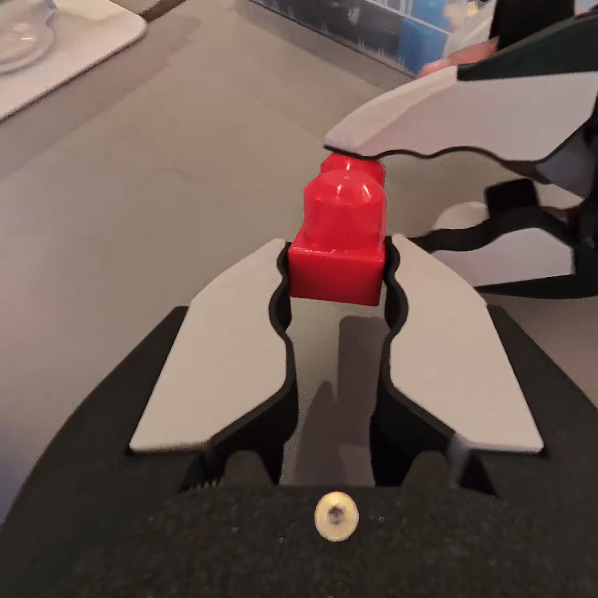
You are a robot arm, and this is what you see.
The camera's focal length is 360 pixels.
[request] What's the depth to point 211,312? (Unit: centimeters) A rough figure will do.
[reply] 9 cm
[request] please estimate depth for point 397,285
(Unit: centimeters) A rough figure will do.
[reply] 10 cm
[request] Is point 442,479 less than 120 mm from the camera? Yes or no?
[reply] yes
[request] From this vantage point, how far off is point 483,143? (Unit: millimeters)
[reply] 110 mm
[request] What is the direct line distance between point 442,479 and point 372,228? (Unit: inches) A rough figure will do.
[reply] 3 in
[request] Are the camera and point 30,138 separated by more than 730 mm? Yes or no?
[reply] no
